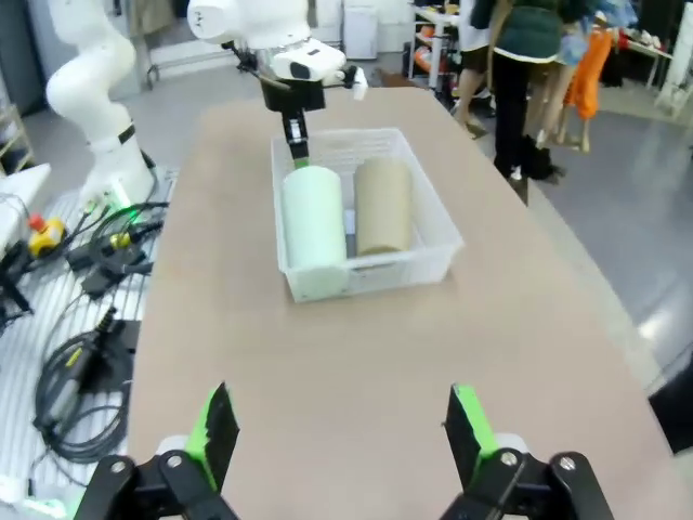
### Of the two, the tabletop located at 368,346 and point 587,224, which one is farther back?
point 587,224

### For this photo, is point 122,111 or point 335,332 closer to the camera?
point 335,332

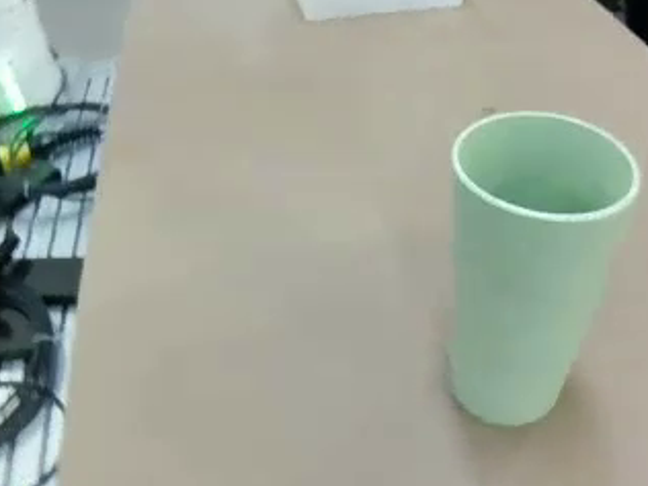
### Of the two, the cup located at 534,269 and point 160,146, which one is farther back?
point 160,146

### For this photo, is point 450,423 or point 113,228 closer to the camera?
point 450,423

